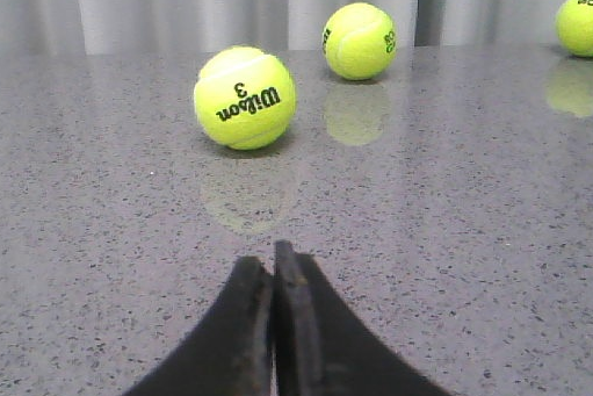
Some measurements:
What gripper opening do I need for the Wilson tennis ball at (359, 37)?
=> 6.5 cm
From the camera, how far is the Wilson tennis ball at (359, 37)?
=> 50.0 cm
